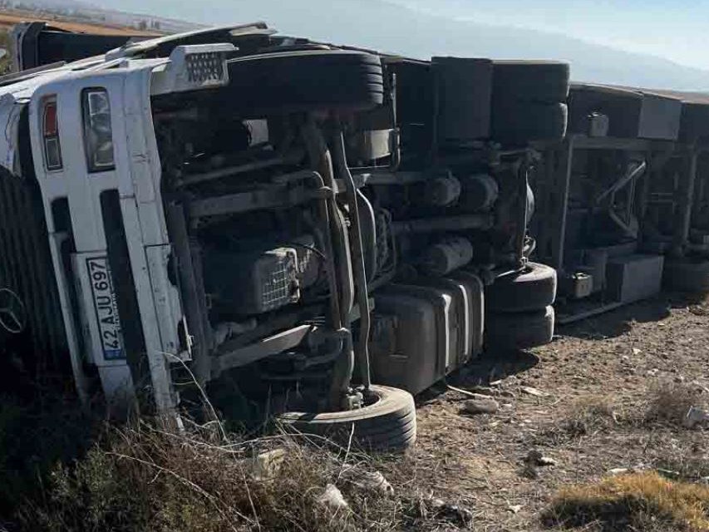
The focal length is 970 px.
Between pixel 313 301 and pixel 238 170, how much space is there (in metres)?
0.81

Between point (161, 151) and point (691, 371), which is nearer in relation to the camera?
point (161, 151)

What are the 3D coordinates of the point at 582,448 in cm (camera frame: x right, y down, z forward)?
(119, 95, 507)

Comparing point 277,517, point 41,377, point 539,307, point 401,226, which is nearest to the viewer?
point 277,517

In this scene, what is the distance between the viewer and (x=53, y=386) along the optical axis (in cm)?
435

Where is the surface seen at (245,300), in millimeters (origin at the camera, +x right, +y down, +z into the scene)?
(-477, 151, 4227)

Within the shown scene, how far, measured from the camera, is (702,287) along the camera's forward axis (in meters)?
10.2

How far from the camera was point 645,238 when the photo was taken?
1033 cm

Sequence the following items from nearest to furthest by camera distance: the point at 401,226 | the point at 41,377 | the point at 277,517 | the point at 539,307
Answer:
the point at 277,517 → the point at 41,377 → the point at 401,226 → the point at 539,307

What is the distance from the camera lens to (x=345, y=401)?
4.73m

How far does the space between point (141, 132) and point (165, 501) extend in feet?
4.68

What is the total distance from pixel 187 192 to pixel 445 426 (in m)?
2.24

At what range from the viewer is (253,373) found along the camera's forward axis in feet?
16.0

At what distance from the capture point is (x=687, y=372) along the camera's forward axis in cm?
700

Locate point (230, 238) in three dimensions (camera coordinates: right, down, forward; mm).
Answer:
(-579, -126, 4507)

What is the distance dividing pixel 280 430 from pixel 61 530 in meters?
1.12

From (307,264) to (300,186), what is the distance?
1.23 ft

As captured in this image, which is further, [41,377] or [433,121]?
[433,121]

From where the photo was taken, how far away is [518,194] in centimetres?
702

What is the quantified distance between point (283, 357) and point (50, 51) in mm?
3553

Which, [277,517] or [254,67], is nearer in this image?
[277,517]

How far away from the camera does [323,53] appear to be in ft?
14.6

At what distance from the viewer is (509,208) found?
23.0 feet
